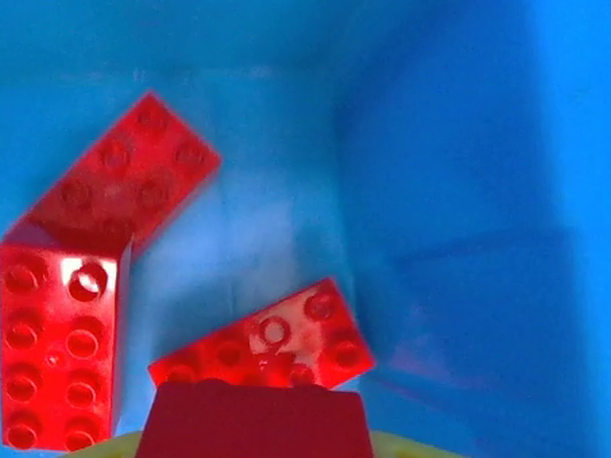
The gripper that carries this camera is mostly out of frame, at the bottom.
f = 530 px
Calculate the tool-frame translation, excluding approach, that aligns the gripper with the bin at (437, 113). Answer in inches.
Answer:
right: 1.6in, up: 2.0in
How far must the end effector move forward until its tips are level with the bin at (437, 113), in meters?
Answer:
0.052m
